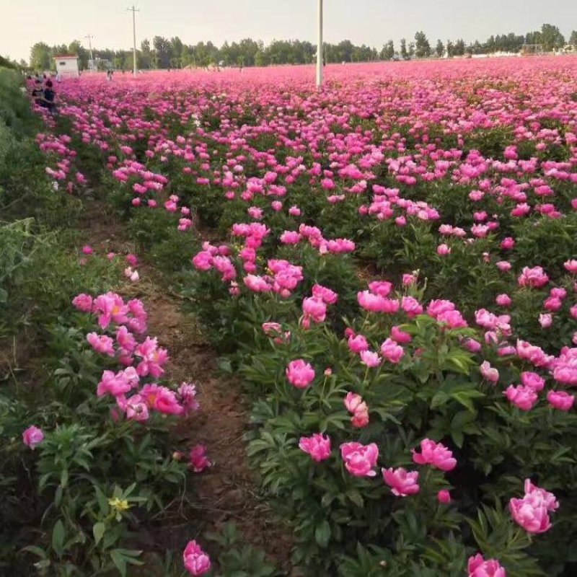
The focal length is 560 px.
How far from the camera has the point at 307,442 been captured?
181cm

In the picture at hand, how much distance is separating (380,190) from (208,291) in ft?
6.92

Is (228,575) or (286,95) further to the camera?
(286,95)

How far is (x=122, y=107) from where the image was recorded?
34.8 ft

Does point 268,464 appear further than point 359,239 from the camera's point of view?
No

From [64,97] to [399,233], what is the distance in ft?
35.2

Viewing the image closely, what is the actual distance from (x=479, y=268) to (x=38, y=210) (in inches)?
146

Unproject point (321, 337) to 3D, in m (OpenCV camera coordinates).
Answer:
(0.16, 0.24, 2.73)

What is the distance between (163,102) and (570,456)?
10.6 m

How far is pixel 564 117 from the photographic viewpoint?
7.39 meters

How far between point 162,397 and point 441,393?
41.2 inches

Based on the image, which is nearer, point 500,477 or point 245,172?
point 500,477

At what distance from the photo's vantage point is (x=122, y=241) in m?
5.37

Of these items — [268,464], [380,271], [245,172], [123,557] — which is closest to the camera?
[123,557]

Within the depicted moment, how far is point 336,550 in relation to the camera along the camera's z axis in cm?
190

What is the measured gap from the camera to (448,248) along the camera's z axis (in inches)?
161

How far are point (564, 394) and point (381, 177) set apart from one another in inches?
179

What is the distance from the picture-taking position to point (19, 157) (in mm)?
5500

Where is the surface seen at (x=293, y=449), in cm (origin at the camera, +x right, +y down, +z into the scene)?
(2, 58, 201)

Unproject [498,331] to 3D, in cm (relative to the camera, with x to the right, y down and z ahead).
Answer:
(92, 19, 244)

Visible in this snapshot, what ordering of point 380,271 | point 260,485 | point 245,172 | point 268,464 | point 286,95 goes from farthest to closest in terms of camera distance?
point 286,95, point 245,172, point 380,271, point 260,485, point 268,464

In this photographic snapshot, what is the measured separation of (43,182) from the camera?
5.14 metres

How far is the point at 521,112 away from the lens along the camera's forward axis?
8.23 metres
